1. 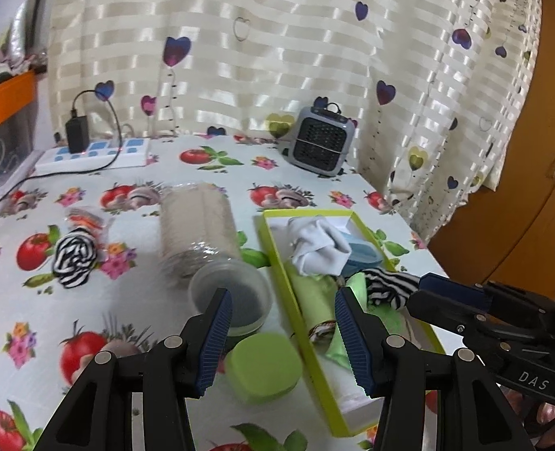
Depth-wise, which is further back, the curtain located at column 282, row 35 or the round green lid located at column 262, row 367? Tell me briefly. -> Looks like the curtain.
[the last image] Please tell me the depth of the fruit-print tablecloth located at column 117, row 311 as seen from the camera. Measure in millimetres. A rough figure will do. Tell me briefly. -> 206mm or so.
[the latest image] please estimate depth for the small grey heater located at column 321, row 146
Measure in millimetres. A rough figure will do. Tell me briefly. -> Roughly 479mm.
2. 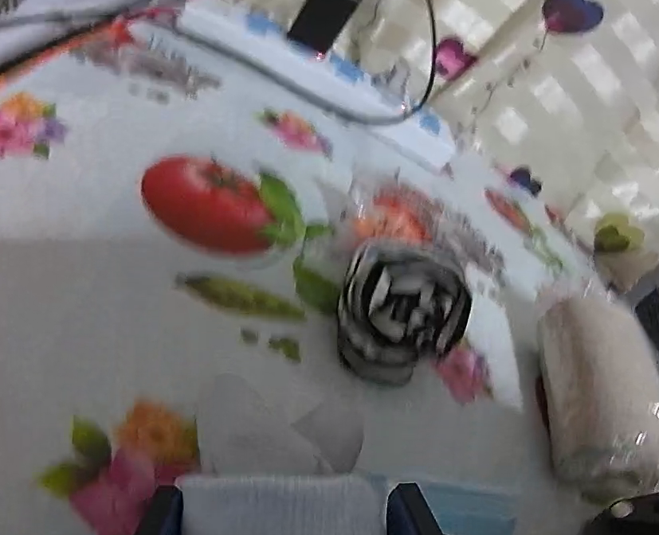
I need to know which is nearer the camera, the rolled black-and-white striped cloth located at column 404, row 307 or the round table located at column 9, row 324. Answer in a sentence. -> The round table is the nearer one.
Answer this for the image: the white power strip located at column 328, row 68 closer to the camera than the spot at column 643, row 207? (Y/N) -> Y
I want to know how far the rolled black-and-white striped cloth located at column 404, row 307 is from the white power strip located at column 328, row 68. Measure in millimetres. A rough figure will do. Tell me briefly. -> Around 258mm, point to point.
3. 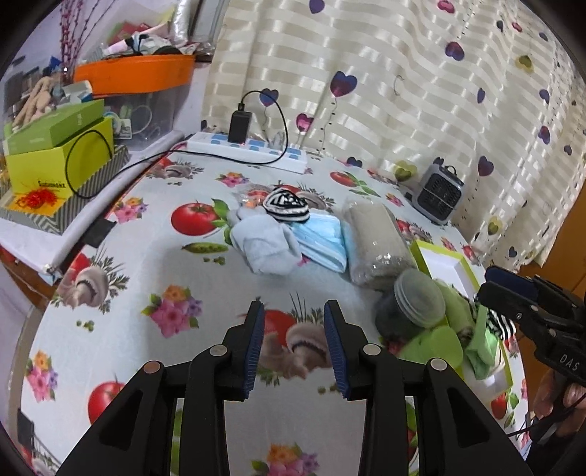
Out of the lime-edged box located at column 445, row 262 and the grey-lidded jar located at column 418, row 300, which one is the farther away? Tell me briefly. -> Probably the lime-edged box.
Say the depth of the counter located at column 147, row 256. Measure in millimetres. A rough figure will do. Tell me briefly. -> About 217mm.
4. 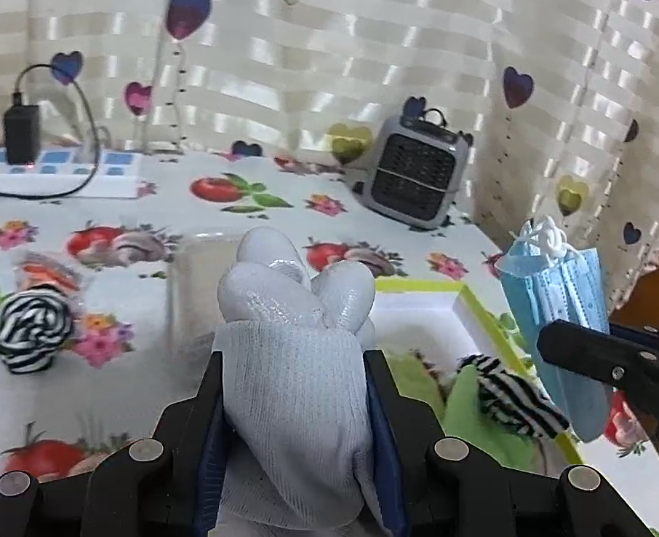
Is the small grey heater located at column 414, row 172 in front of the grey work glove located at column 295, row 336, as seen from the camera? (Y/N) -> N
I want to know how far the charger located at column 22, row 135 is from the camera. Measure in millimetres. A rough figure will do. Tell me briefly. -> Close to 410mm.
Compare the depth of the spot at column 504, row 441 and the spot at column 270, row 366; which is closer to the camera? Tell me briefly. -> Going with the spot at column 270, row 366.
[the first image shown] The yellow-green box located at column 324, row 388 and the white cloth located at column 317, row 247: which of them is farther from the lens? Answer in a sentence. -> The white cloth lies farther out.
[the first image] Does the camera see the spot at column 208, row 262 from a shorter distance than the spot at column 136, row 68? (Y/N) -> Y
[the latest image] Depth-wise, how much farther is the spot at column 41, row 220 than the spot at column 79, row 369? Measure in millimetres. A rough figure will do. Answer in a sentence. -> The spot at column 41, row 220 sits 119mm further back.
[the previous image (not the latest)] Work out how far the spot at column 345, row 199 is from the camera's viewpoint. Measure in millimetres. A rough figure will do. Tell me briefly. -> Roughly 423mm from the viewpoint.
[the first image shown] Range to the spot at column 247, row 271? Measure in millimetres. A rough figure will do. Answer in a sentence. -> Its depth is about 215mm.
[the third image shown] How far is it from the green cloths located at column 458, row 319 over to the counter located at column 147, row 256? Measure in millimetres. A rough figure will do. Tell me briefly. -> roughly 377mm
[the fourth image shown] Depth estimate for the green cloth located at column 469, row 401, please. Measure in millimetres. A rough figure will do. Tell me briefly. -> Around 271mm.
